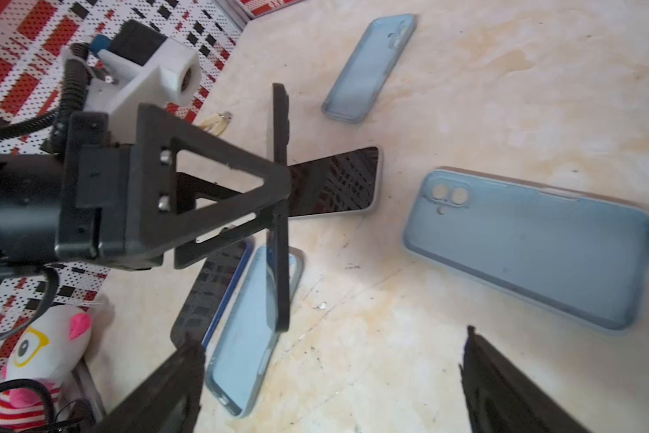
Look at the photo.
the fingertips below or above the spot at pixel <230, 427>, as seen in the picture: above
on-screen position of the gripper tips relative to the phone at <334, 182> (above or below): below
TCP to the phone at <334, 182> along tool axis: 23 cm
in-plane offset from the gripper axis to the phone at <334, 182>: 1 cm right; 5 cm down
